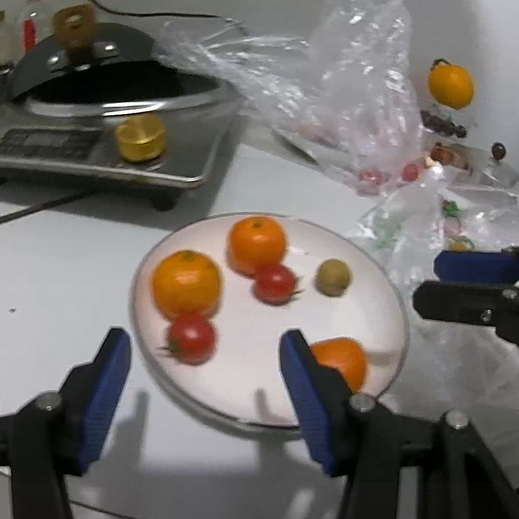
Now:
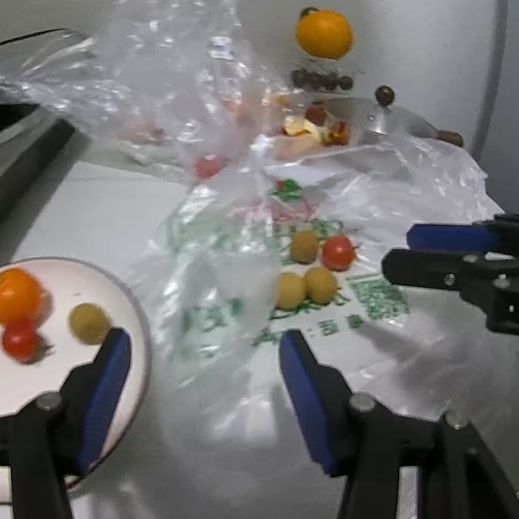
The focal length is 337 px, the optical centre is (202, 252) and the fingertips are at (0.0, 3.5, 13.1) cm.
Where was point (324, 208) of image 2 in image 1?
[468, 230]
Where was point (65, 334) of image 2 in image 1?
[309, 285]
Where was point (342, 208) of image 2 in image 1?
[477, 233]
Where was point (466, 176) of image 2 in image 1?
out of view
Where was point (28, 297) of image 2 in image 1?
[283, 244]
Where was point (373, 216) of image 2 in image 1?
[495, 244]
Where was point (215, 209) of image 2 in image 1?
[404, 213]
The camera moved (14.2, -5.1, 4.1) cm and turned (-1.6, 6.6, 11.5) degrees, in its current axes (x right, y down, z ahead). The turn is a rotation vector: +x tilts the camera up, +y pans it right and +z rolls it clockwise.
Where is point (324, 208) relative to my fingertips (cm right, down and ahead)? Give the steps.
Same point in image 1: (468, 230)
Lens distortion: too large to triangulate
Depth by eye ≈ 27.1 cm
Right of the camera ≈ 10.4 cm
Down from the camera ≈ -3.7 cm
Offset = (right, down, depth) − fingertips = (10.4, -3.7, 27.1) − (0.0, 3.5, 13.1) = (10.4, -7.2, 14.0) cm
Between the fingers? no
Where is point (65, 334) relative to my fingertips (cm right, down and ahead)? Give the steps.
Same point in image 1: (309, 285)
Lens distortion: too large to triangulate
Depth by eye ≈ 20.9 cm
Right of the camera ≈ -9.3 cm
Down from the camera ≈ 5.6 cm
Offset = (right, down, depth) − fingertips = (-9.3, 5.6, 20.9) − (0.0, 3.5, 13.1) = (-9.3, 2.1, 7.8) cm
Between the fingers? no
